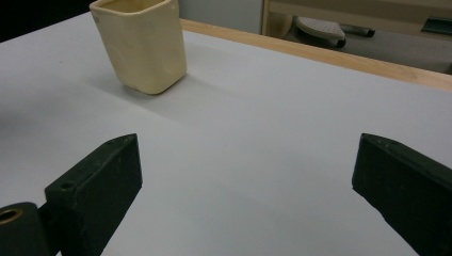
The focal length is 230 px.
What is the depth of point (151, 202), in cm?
20.2
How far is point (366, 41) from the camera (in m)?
1.719
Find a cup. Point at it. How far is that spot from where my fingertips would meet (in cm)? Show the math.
Where the fingertips would meet: at (244, 141), depth ≈ 11.2 cm
Cup: at (142, 45), depth ≈ 26.0 cm
Forward = object depth - fingertip depth = 26.0 - 11.2 = 14.8 cm
Right of the fingertips ≈ -10.3 cm
Down from the fingertips ≈ -9.9 cm
Straight-line distance = √(forward² + right² + down²) = √(14.8² + (-10.3)² + (-9.9)²) = 20.6 cm
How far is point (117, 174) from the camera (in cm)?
7.7
